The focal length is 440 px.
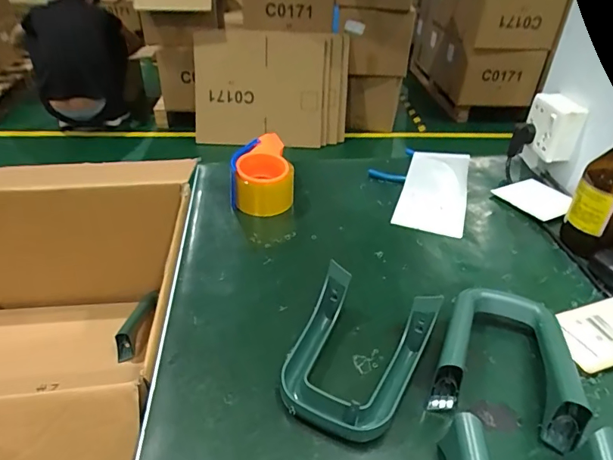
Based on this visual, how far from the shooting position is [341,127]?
8.596ft

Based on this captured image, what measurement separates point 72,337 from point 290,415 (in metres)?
0.580

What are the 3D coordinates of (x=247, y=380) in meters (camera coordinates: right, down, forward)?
(-0.059, 0.150, 0.439)

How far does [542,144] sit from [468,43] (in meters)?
2.088

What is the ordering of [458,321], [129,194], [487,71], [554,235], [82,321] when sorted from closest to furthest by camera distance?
[458,321] < [554,235] < [129,194] < [82,321] < [487,71]

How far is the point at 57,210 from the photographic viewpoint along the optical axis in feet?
2.466

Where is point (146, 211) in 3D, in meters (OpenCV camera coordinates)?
(-0.273, -0.032, 0.753)

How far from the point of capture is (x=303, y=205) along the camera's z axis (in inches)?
27.94

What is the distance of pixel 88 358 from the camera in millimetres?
809

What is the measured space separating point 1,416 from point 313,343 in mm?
305

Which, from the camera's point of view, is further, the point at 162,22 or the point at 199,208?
the point at 162,22

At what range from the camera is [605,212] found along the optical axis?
55.0 cm

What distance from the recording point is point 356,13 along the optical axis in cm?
224.5

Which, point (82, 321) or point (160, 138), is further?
point (160, 138)

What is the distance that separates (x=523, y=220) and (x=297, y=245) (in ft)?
1.151

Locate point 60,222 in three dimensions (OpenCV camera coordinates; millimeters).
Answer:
(-428, -14, 769)

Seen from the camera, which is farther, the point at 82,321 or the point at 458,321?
the point at 82,321

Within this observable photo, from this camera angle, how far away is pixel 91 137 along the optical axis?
2388 mm

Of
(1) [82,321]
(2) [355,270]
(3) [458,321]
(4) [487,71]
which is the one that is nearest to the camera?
(3) [458,321]

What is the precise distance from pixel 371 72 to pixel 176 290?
215.4 cm

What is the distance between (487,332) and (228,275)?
1.044 feet

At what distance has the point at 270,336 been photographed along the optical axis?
478 millimetres

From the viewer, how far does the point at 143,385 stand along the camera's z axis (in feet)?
1.445
